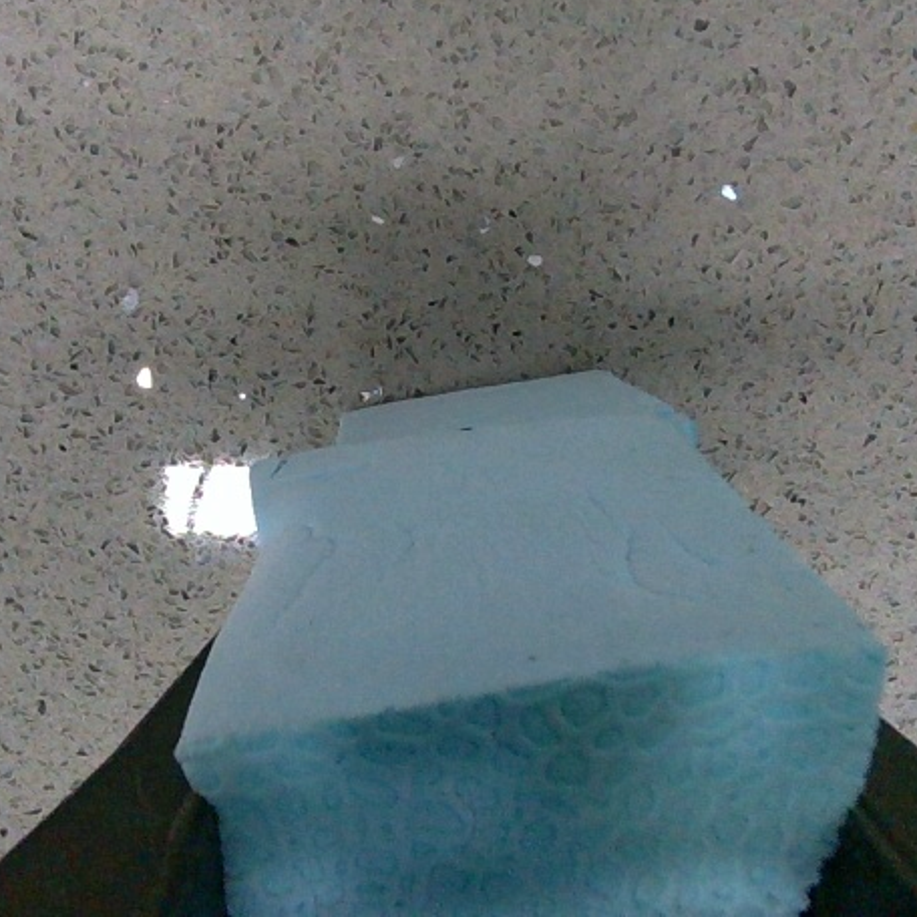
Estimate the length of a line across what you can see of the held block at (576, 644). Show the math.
True size ≈ 5.2 cm
Edges: (216, 644), (879, 644)
Size in pixels = 879 − 216 = 663 px
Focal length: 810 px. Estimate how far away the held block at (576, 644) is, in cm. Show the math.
Distance = focal length × true size ÷ size in pixels = 810 × 5.2 ÷ 663 = 6.4 cm
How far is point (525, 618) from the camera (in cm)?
6.4
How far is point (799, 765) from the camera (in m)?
0.06
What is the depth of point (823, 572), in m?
0.19
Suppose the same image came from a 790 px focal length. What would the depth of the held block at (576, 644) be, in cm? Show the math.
Distance = focal length × true size ÷ size in pixels = 790 × 5.2 ÷ 663 = 6.2 cm
